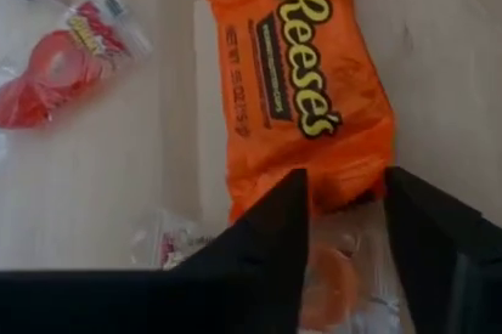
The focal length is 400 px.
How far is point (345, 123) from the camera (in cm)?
10.3
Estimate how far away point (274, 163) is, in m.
0.104
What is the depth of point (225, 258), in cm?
6.1
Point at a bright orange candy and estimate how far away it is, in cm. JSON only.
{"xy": [309, 117], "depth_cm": 10.4}
